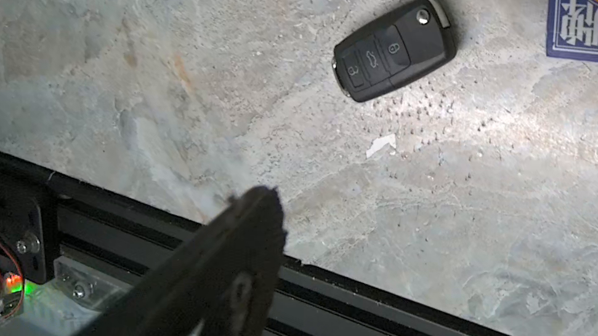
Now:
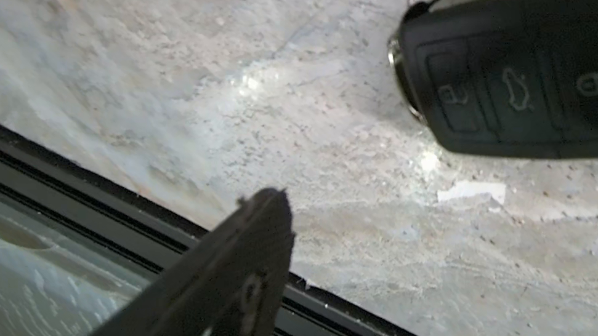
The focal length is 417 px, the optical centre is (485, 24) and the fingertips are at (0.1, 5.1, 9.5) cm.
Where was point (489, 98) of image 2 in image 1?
[364, 66]
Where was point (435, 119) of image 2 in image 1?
[348, 85]
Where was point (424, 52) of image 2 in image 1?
[341, 55]
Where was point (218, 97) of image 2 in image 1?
[259, 127]
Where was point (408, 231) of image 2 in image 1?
[355, 187]
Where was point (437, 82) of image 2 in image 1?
[346, 66]
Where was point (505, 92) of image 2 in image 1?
[368, 61]
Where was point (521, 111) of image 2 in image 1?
[375, 67]
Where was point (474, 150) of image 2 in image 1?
[364, 96]
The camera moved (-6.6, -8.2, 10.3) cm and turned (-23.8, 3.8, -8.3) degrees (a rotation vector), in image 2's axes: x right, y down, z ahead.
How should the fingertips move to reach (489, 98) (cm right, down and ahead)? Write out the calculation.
In image 1: (364, 66)
Lens distortion: small
Without the rotation = (364, 66) rotated by (23.8, -3.8, 8.3) degrees = (333, -135)
Shift in y = -135 - 98 = -233 px
Pixels from centre = -135 - 24 = -159 px
Depth = (focal length * move down - pixels from centre * move ahead) / shift = (417 * (-8.2) - (-159) * 10.3) / (-233) = (-3419.4 - (-1637.7)) / (-233) = -1781.7 / (-233) = 7.6 cm
Right of the camera = (x - centre x) * depth / focal length = (489 - 485) * 7.6 / 417 = 0.1 cm
Down from the camera = (y - centre y) * depth / focal length = (98 - 24) * 7.6 / 417 = 1.3 cm
Offset = (right, down, depth) - fingertips = (0.1, 1.3, 7.6) - (0.1, 5.1, 9.5) = (0.0, -3.8, -1.9) cm
Between the fingers? no
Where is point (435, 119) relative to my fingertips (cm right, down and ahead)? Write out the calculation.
In image 1: (348, 85)
Lens distortion: small
Without the rotation = (348, 85) rotated by (23.8, -3.8, 8.3) degrees = (316, -116)
Shift in y = -116 - 119 = -235 px
Pixels from centre = -116 - 24 = -140 px
Depth = (focal length * move down - pixels from centre * move ahead) / shift = (417 * (-8.2) - (-140) * 10.3) / (-235) = (-3419.4 - (-1442)) / (-235) = -1977.4 / (-235) = 8.4 cm
Right of the camera = (x - centre x) * depth / focal length = (435 - 485) * 8.4 / 417 = -1.0 cm
Down from the camera = (y - centre y) * depth / focal length = (119 - 24) * 8.4 / 417 = 1.9 cm
Offset = (right, down, depth) - fingertips = (-1.0, 1.9, 8.4) - (0.1, 5.1, 9.5) = (-1.1, -3.2, -1.1) cm
Between the fingers? no
